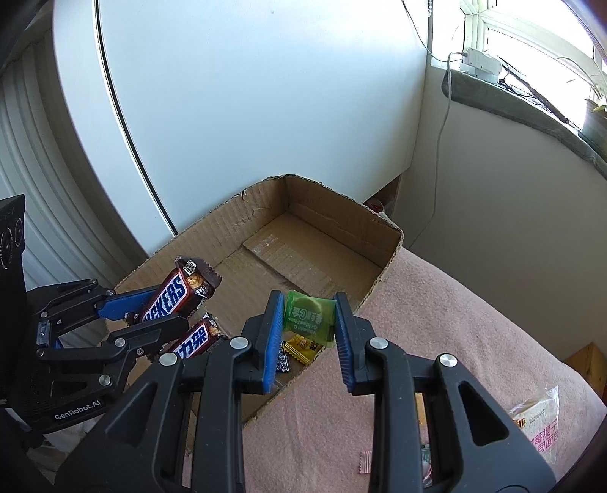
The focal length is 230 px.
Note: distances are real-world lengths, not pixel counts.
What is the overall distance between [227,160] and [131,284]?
0.166m

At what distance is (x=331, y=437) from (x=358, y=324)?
0.434 feet

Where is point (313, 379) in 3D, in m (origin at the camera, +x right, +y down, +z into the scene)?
(0.007, 0.120, 0.175)

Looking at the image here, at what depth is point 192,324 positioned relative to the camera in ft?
0.684

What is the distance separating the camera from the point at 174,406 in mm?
49

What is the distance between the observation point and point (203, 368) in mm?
68

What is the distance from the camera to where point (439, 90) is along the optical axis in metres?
0.414

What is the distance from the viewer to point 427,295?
0.712ft

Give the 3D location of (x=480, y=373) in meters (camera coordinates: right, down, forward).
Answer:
(0.171, 0.130, 0.150)

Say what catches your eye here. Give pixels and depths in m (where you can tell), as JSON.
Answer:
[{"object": "pink sachet", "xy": [366, 462]}, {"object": "bread packet", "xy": [538, 421]}, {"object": "pink cloth", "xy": [436, 303], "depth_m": 0.209}, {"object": "dark packet", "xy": [282, 358]}, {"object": "green sachet", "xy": [309, 316], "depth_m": 0.109}]

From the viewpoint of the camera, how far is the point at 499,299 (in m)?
0.525

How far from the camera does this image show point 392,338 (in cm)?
19.4

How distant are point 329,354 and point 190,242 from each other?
0.176 meters

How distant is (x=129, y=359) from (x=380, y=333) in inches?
7.94

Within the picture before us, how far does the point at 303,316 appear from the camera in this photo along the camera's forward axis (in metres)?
0.110

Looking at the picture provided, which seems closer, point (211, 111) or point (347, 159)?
point (211, 111)

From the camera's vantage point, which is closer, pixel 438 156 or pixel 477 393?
pixel 477 393
